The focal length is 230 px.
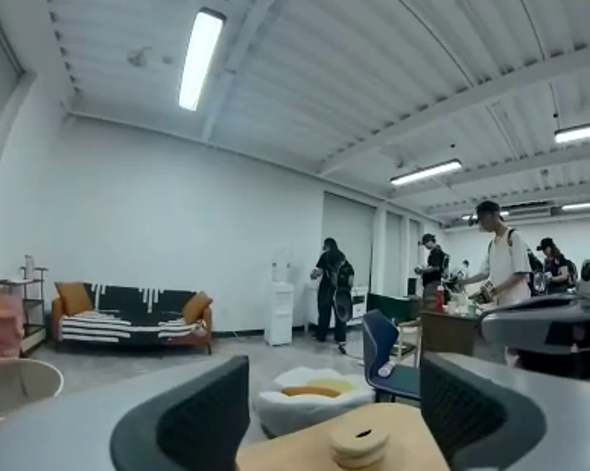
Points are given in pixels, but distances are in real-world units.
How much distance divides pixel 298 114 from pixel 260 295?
2.598 metres

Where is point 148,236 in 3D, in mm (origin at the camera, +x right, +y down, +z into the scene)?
(-1911, -6, 2854)

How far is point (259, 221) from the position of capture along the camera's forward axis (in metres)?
3.607

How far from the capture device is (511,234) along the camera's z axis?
121.2 centimetres

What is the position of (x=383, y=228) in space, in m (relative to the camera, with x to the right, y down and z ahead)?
(2.001, -0.171, 4.933)

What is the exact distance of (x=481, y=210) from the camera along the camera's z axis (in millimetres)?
1410

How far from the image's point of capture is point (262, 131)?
316.7cm

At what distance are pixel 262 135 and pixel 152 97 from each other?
1.534 metres

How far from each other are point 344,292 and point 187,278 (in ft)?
7.244

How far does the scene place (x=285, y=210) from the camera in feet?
12.565

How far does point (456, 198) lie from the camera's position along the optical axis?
4.486 m

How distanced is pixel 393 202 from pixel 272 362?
4305mm

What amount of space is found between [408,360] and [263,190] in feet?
10.116

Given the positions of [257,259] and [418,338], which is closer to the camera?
[418,338]

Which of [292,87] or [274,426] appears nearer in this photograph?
[274,426]

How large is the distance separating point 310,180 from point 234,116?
1.752m

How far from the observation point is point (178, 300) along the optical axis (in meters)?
2.877

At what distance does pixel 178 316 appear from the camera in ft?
8.659

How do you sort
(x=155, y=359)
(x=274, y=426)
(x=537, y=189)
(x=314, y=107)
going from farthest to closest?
(x=537, y=189) → (x=314, y=107) → (x=155, y=359) → (x=274, y=426)

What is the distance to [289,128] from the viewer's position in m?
3.031

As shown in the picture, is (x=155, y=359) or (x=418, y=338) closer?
(x=418, y=338)

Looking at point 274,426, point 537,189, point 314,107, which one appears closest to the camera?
point 274,426

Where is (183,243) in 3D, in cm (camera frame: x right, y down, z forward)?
(-151.1, 10.1, 306.1)
